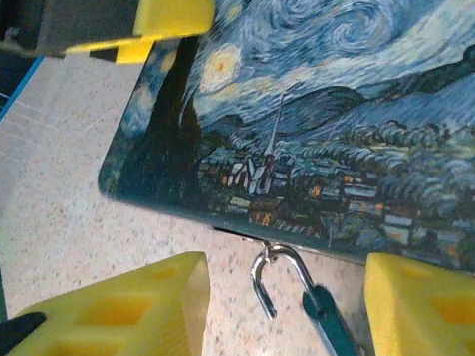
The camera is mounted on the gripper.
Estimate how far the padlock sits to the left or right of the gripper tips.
0.5 in to the right
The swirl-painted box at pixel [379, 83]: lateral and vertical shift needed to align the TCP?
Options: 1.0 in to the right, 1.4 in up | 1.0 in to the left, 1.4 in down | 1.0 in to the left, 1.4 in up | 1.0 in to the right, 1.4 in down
1.0 in to the right, 1.4 in up
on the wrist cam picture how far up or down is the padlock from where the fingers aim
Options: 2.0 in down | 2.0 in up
2.0 in down
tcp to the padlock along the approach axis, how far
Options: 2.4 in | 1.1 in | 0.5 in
1.1 in
